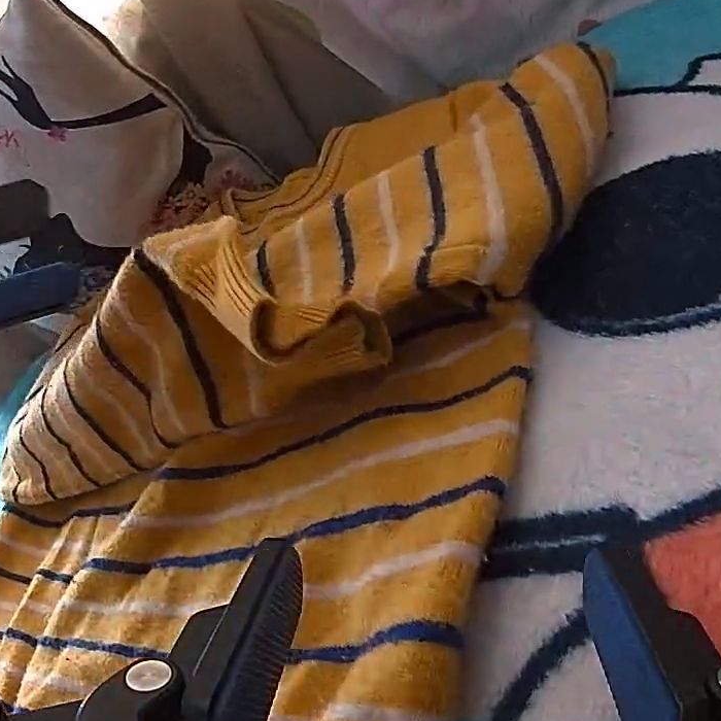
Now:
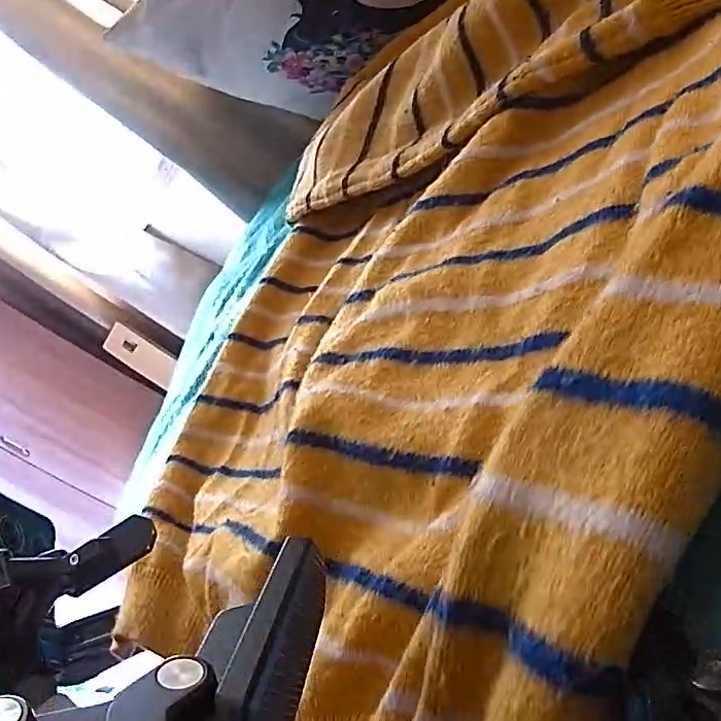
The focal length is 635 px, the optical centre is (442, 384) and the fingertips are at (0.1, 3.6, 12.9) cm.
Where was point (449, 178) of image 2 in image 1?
[115, 544]
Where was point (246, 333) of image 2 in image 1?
out of view
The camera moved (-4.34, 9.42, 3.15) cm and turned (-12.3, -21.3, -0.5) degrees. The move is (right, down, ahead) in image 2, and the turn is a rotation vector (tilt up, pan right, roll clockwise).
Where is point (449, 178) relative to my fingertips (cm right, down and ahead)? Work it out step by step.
In image 1: (115, 544)
Lens distortion: too large to triangulate
Depth ≈ 25.0 cm
Right of the camera ≈ 0.3 cm
Down from the camera ≈ -8.4 cm
Offset = (right, down, depth) − fingertips = (0.3, -8.4, 25.0) − (0.1, 3.6, 12.9) = (0.2, -12.0, 12.1) cm
Would the fingertips close on that exact spot? no
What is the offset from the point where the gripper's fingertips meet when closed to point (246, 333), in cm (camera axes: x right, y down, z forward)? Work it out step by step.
In image 1: out of view, so can't triangulate
Depth ≈ 36.1 cm
Right of the camera ≈ -11.5 cm
Down from the camera ≈ -3.0 cm
Offset = (right, down, depth) − fingertips = (-11.5, -3.0, 36.1) − (0.1, 3.6, 12.9) = (-11.6, -6.6, 23.2) cm
Would the fingertips close on that exact spot? no
